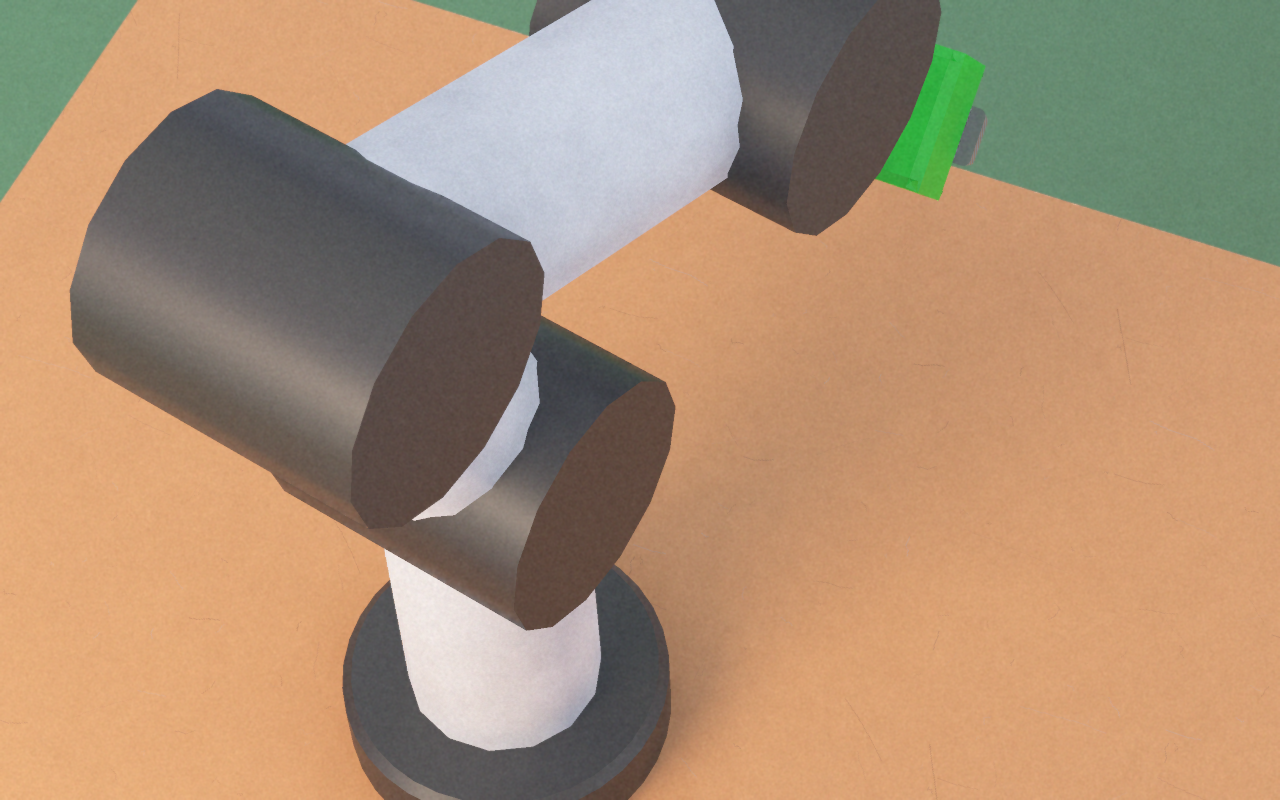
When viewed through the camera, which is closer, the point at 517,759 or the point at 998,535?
the point at 517,759

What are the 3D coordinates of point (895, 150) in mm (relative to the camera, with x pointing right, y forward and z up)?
(99, 1256, 96)

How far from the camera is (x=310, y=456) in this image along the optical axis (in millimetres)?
963

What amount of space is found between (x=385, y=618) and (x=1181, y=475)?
342mm

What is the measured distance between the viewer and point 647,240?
1457mm

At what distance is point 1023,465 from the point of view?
1.381 m

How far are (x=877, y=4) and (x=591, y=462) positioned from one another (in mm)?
184

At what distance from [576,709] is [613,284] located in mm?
242

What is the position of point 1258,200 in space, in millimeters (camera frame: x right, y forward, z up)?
(426, 2243, 138)

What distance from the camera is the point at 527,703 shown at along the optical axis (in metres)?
1.245

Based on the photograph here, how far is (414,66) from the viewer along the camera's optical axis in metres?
1.520

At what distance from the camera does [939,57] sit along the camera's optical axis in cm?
125.1

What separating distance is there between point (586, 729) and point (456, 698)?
6.0 cm

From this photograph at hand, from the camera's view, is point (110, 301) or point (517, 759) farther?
point (517, 759)

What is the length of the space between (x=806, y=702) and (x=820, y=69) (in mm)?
339

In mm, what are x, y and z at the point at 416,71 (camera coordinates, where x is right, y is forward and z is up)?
(-104, 1518, 153)

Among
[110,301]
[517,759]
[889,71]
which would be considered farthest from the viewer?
[517,759]

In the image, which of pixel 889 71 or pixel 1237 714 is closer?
pixel 889 71

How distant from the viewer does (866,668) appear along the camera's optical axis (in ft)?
4.356

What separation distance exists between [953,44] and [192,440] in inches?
41.53

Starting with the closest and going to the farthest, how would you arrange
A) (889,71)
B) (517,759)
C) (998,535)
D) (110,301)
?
(110,301) < (889,71) < (517,759) < (998,535)

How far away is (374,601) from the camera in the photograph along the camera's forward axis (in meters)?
1.315

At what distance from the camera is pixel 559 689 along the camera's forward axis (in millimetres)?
1251
